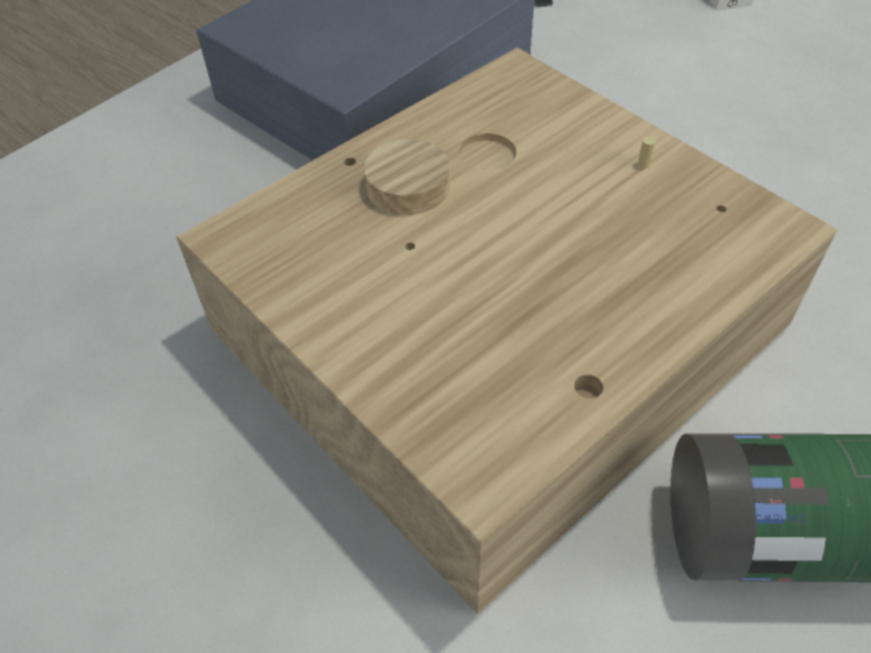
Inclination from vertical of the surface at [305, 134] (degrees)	0
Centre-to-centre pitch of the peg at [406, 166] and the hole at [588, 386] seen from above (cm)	12.6
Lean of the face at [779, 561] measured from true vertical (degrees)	19
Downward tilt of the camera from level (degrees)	51
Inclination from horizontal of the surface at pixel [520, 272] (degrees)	0
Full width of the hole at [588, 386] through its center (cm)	1.0
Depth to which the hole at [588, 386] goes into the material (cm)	0.8
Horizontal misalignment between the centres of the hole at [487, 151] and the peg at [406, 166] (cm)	4.2
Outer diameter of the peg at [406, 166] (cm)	3.7
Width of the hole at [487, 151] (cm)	2.6
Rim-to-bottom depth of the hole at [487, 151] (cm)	0.4
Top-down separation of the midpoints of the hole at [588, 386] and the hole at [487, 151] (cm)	13.4
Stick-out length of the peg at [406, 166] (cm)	1.1
